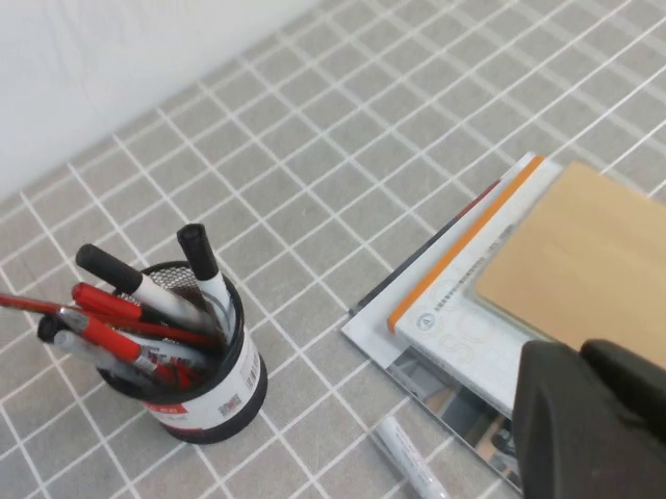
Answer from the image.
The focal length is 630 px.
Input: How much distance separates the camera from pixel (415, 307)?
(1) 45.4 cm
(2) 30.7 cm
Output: (1)
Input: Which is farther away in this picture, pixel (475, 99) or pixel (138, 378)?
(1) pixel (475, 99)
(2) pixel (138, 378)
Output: (1)
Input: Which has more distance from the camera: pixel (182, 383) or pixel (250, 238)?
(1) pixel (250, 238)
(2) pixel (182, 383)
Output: (1)
